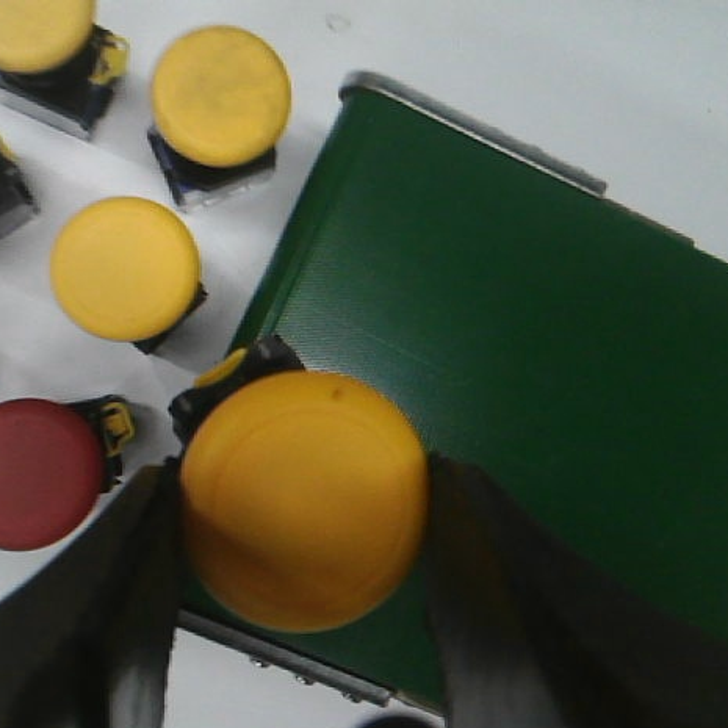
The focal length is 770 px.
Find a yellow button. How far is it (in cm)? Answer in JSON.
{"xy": [306, 478], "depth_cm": 11.5}
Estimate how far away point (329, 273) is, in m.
0.212
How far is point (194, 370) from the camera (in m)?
0.273
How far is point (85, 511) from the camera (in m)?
0.197
